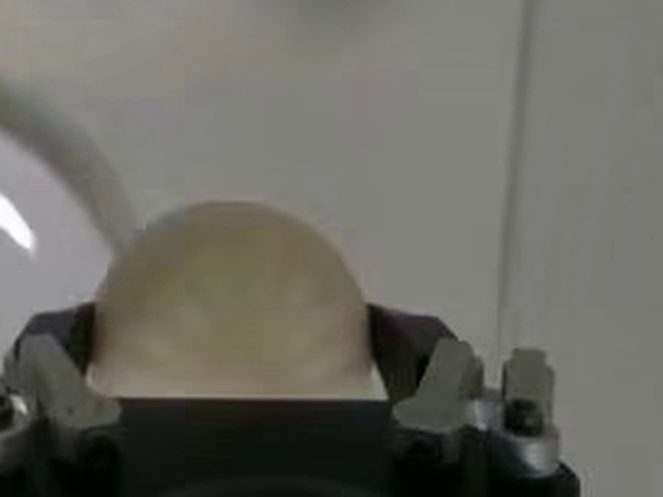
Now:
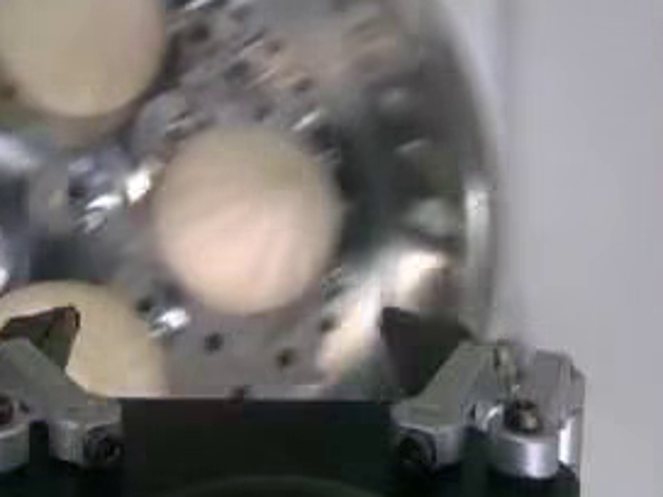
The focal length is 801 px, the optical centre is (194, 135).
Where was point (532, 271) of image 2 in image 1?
out of view
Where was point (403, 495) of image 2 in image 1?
on the gripper
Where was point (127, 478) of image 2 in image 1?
on the gripper
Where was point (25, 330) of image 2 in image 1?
on the gripper
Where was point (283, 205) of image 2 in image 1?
out of view
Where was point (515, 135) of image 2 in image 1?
out of view
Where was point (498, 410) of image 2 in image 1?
on the gripper
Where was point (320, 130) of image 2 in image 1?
out of view
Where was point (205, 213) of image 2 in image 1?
out of view
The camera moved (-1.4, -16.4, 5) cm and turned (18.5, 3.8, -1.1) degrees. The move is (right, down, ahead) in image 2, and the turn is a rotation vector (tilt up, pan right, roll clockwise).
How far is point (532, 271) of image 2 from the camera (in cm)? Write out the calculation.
Match in image 1: out of view, so can't triangulate
Estimated depth: about 53.3 cm
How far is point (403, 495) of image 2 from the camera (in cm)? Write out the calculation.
Match in image 1: it moves with the camera, so can't triangulate
Estimated depth: about 14.0 cm
